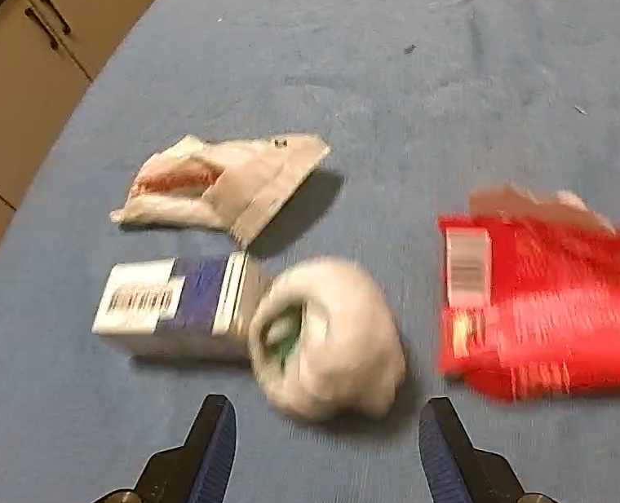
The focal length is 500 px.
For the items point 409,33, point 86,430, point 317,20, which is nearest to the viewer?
point 86,430

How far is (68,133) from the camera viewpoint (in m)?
0.393

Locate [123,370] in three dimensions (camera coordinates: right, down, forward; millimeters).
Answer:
(-97, 61, 242)

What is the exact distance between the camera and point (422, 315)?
20.9cm

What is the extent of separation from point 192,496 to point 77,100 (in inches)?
48.66

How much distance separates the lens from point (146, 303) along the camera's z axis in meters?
0.214

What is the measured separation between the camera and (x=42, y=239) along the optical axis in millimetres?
326

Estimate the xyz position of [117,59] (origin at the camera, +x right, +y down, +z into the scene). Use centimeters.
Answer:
(-18.9, -18.9, 43.9)

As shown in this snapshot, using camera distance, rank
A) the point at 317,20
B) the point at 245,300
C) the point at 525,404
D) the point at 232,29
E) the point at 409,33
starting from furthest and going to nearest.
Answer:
the point at 232,29
the point at 317,20
the point at 409,33
the point at 245,300
the point at 525,404

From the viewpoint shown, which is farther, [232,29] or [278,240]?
[232,29]

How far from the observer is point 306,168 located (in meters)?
0.241

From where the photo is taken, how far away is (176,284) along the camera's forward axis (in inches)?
8.43

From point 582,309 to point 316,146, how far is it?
147mm

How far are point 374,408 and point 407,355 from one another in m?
0.037

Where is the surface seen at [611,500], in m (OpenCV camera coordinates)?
(0.111, 0.091, 0.143)

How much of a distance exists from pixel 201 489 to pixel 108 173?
301 millimetres

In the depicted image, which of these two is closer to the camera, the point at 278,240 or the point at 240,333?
the point at 240,333

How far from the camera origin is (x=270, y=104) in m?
0.319

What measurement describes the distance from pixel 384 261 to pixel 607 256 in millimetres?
100

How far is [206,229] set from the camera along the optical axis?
0.275 metres

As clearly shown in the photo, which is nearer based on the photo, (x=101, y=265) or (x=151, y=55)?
(x=101, y=265)

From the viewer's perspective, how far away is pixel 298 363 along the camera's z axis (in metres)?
0.167

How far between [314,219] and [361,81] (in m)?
0.108
